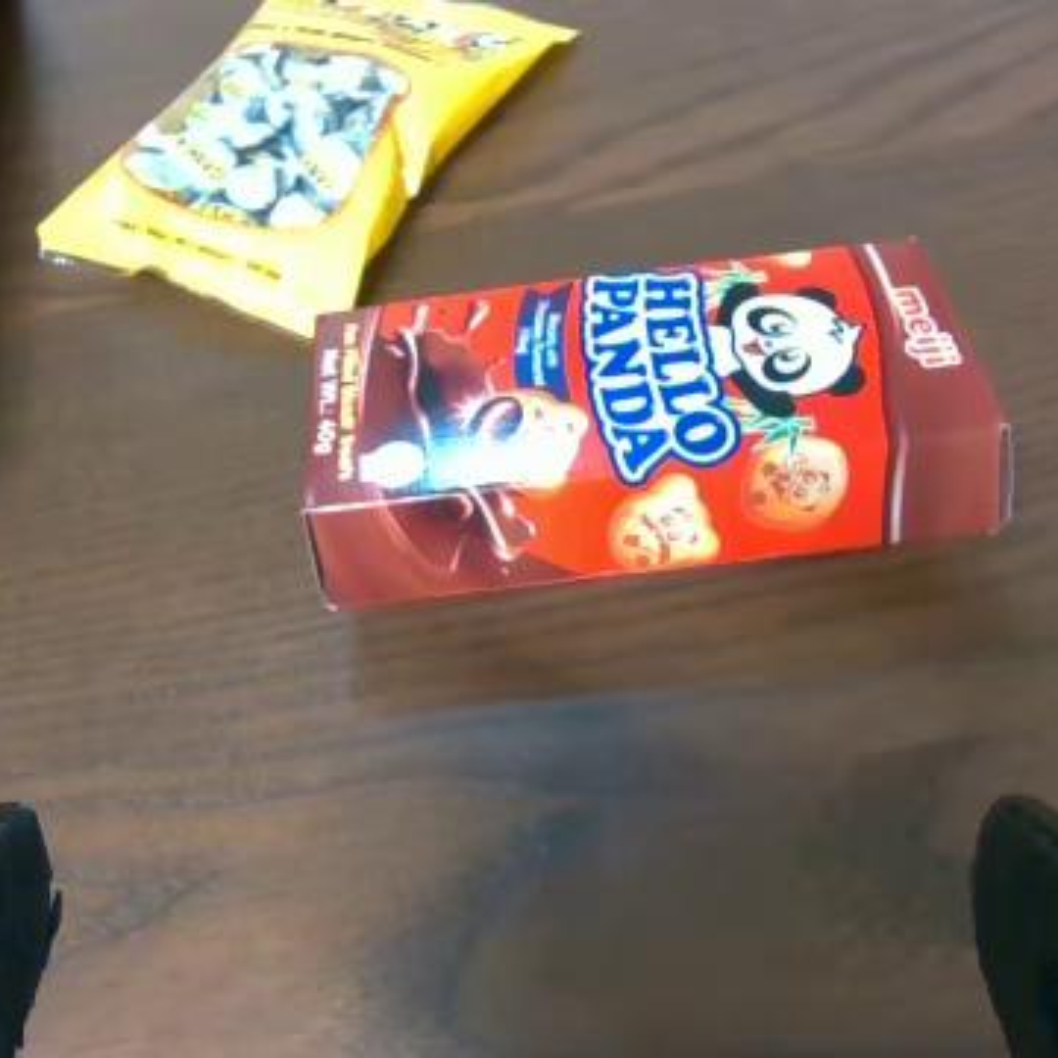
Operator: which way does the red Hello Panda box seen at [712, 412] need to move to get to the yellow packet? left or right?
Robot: Left
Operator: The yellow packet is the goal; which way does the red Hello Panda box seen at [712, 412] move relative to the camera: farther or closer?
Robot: Farther
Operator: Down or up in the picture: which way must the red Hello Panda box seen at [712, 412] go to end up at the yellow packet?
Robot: Up
